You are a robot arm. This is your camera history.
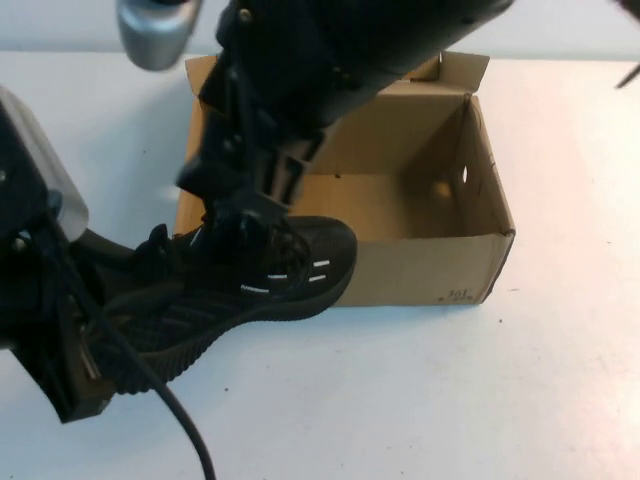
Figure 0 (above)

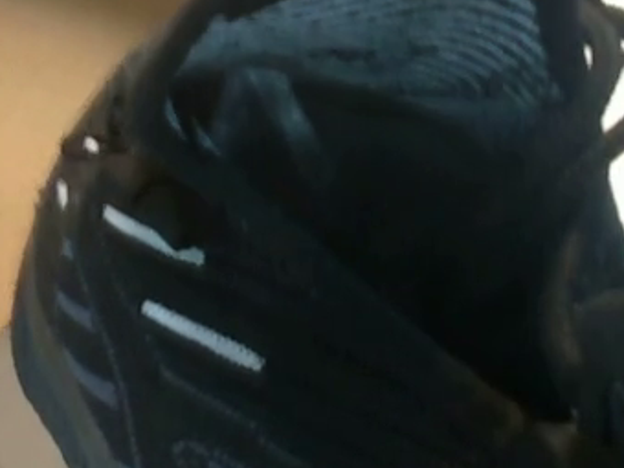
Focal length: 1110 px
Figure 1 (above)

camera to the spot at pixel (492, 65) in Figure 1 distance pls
20.6 cm
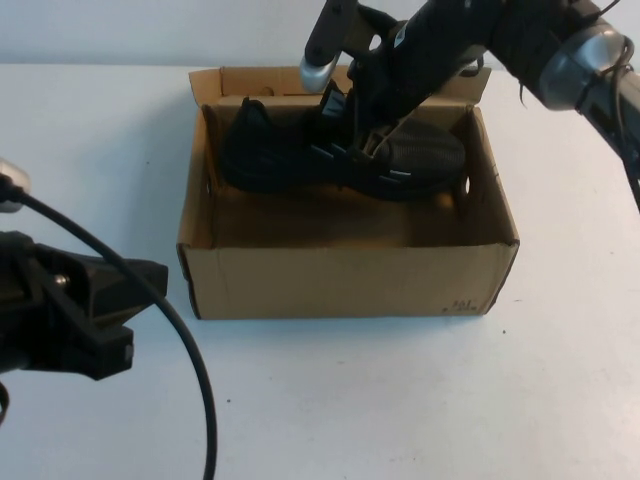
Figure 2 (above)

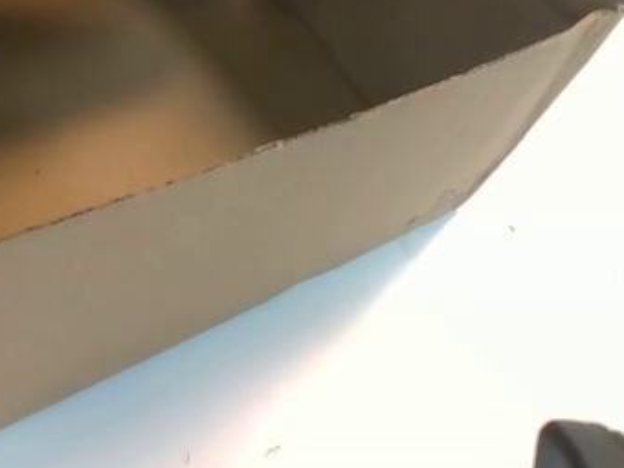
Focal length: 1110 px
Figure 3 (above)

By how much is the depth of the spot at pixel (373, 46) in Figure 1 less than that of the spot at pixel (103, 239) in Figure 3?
9.8 cm
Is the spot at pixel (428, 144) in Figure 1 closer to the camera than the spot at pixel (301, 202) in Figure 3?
Yes
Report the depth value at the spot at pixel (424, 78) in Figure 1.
20.5 cm
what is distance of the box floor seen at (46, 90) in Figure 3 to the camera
47.1 cm
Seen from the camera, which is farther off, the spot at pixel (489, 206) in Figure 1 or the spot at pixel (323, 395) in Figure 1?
The spot at pixel (489, 206) in Figure 1
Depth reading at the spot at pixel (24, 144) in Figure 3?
44.8 cm
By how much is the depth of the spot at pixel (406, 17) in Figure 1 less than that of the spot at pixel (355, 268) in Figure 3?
27.9 cm
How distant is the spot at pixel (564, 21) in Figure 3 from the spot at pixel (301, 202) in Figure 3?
14.0 cm
